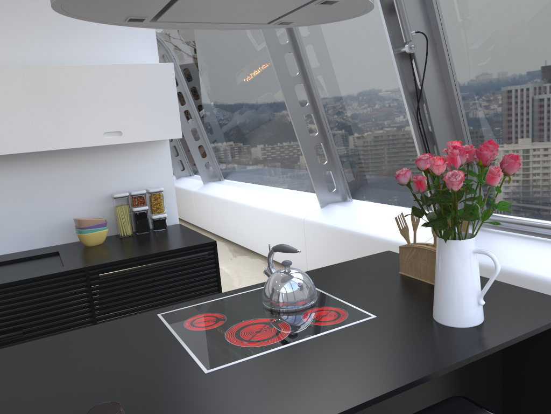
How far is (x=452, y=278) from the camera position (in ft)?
5.02

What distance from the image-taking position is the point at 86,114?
10.0 ft

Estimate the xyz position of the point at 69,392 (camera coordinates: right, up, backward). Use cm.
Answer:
(-58, -53, -136)

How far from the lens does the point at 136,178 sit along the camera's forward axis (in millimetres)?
3589

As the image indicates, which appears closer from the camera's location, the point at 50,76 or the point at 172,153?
the point at 50,76

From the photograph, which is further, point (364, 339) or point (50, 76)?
point (50, 76)

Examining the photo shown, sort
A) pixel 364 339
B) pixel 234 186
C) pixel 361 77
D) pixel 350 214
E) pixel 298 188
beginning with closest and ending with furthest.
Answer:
pixel 364 339, pixel 361 77, pixel 350 214, pixel 298 188, pixel 234 186

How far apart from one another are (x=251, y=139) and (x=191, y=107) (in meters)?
1.79

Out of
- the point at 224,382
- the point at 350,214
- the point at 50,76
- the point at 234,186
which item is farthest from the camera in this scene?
the point at 234,186

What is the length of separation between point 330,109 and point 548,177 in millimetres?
2069

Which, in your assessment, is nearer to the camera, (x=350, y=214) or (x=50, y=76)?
(x=50, y=76)

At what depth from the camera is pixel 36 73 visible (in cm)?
291

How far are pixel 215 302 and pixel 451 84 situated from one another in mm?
2155

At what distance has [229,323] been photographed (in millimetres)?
1733

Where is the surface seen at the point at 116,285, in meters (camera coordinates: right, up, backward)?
(-0.94, -0.46, -2.81)

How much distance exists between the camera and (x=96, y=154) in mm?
3438

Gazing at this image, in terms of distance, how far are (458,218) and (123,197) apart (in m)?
2.57

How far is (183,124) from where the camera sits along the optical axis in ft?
24.7

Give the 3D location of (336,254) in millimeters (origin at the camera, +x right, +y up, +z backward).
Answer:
(540, -425, -4254)

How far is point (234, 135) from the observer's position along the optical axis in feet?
21.7

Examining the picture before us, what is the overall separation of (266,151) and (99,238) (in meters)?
3.09

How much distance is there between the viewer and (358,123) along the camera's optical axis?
4.16 m

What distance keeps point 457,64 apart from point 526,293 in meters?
1.77
